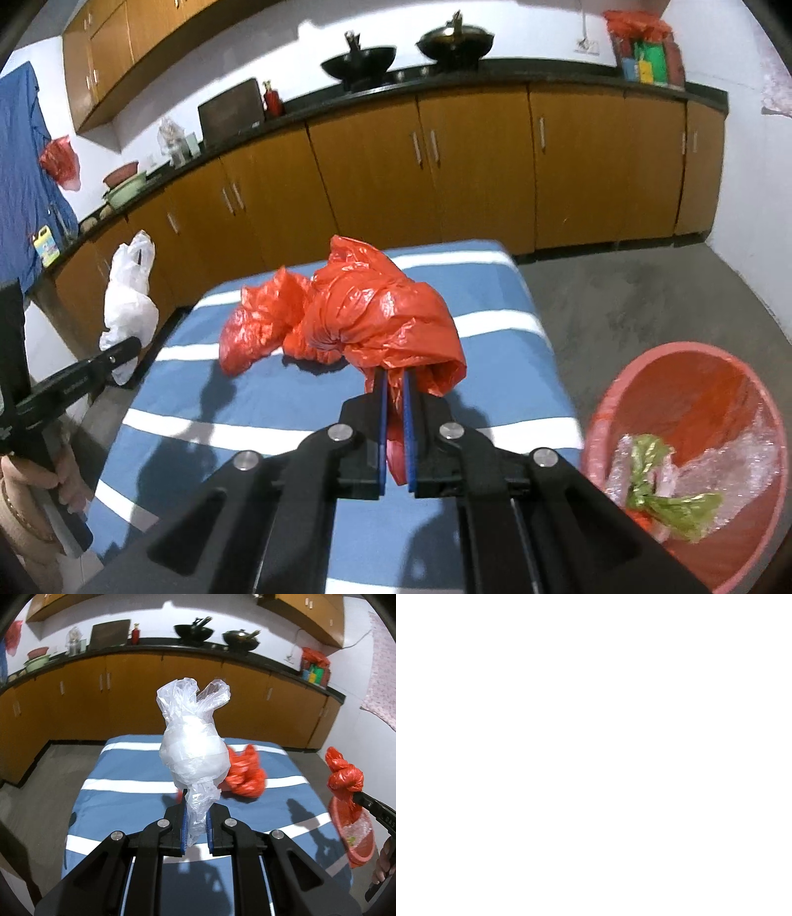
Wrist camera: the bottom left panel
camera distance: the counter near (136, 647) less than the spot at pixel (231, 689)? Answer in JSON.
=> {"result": true}
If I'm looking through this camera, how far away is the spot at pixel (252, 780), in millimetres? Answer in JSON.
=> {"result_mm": 254}
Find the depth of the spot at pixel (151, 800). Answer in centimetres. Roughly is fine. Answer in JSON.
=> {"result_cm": 25}
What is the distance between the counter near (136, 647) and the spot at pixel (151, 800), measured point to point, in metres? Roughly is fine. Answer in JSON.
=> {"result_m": 0.89}
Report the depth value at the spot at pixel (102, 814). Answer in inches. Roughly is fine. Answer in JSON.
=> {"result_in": 8}
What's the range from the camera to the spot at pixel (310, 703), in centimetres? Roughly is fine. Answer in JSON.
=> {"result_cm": 106}
